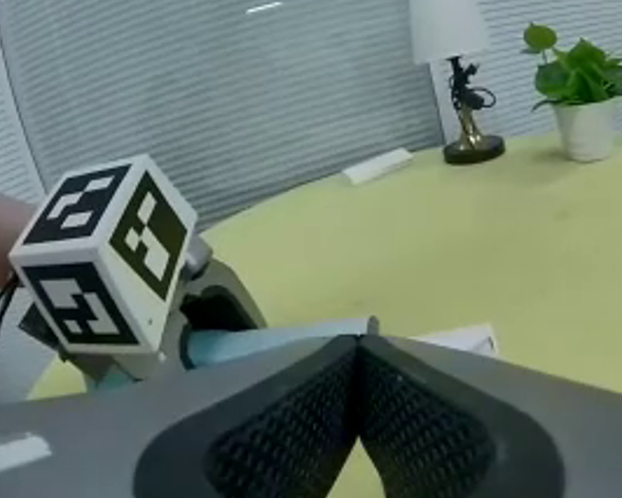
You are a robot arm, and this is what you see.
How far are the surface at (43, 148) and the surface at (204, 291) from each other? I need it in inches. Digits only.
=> 34.6
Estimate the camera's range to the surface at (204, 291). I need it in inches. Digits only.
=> 10.8
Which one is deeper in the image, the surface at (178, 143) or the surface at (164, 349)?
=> surface at (178, 143)
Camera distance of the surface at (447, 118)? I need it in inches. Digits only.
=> 32.6
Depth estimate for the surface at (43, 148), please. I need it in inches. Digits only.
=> 32.2
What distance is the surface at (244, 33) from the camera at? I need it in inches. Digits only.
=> 28.6
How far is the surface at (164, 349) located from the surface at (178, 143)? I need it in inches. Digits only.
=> 28.8
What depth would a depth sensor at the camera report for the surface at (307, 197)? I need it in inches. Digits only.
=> 29.6
